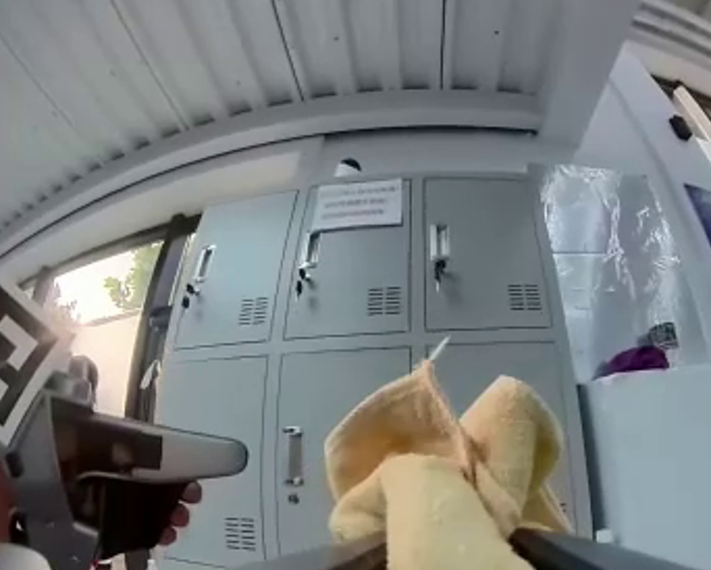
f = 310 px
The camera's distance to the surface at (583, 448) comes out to 15.9in.
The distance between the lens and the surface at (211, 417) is 24.6in.
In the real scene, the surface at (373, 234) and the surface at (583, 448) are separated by 25.0in, point to point.
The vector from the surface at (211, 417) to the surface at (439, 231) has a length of 24.5in.
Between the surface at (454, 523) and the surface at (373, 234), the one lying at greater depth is the surface at (373, 234).
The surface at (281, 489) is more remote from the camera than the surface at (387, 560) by 17.7in.
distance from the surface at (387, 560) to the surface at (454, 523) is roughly 0.9in
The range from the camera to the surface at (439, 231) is 28.0in.
